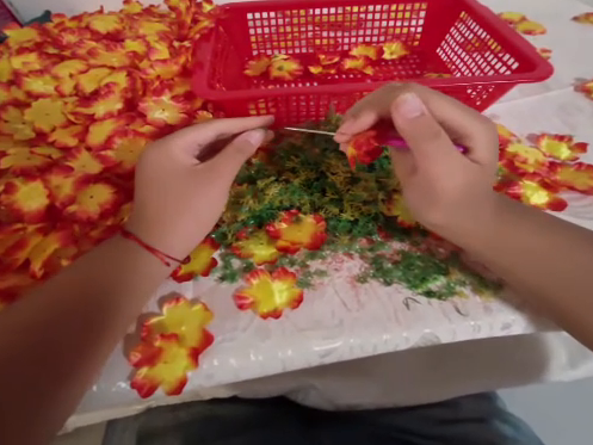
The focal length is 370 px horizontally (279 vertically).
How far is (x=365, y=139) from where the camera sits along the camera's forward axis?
0.715ft

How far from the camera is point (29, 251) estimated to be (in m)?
0.306

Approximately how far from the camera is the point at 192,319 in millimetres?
311

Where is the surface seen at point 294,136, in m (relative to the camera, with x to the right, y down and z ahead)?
(-0.001, -0.111, 0.352)

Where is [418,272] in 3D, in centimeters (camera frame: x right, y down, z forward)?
(9.7, 4.9, 32.6)

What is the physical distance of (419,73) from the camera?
1.516 feet

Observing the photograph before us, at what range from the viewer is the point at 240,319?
1.018 ft

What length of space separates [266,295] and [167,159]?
159 mm

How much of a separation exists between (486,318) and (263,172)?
233 millimetres

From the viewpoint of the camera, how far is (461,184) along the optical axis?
21.1 centimetres

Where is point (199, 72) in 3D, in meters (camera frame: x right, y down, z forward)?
(-0.098, -0.199, 0.338)

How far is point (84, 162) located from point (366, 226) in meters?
0.260

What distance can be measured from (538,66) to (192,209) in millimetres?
356

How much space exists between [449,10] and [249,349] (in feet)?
1.804

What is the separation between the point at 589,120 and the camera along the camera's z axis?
1.379 ft

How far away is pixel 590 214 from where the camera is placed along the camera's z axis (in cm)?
36.0

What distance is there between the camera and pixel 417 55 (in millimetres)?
473

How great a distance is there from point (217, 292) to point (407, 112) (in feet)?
0.763
